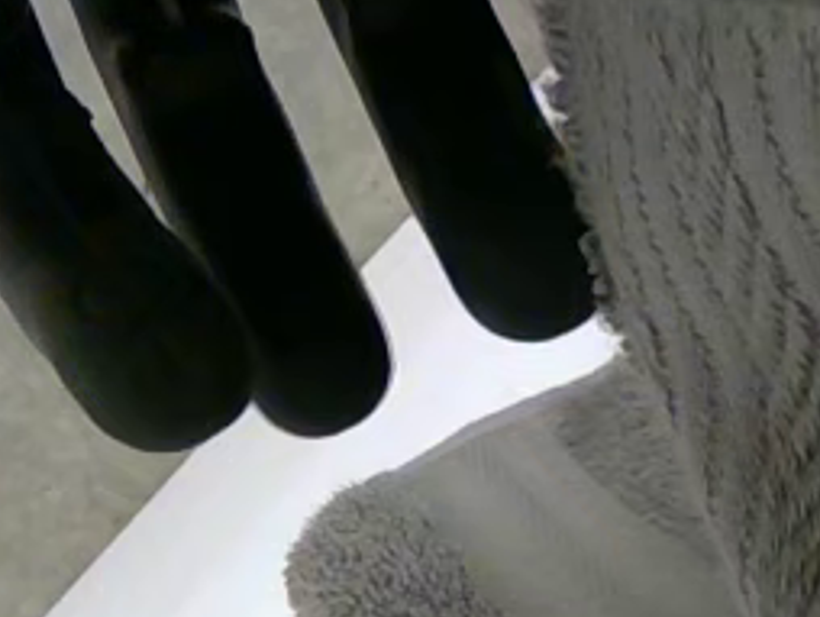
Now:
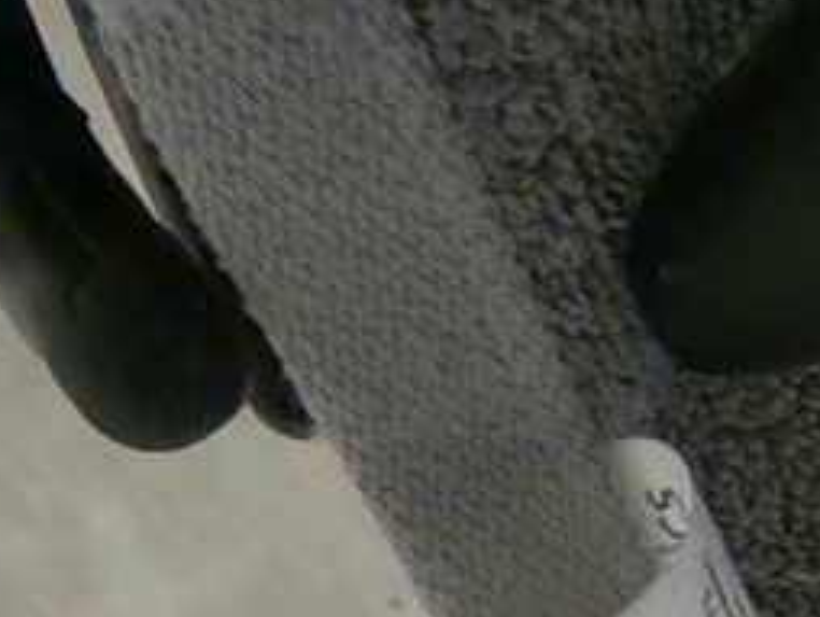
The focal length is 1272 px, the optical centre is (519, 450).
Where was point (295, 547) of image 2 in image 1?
out of view
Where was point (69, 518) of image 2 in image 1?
out of view
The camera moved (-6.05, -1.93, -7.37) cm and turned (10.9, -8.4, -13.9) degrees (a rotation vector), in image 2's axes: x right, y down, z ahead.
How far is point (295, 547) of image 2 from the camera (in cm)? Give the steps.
Same point in image 1: out of view, so can't triangulate
Estimated depth ≈ 67.2 cm
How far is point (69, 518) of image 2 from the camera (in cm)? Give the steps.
Same point in image 1: out of view, so can't triangulate
Estimated depth ≈ 64.8 cm
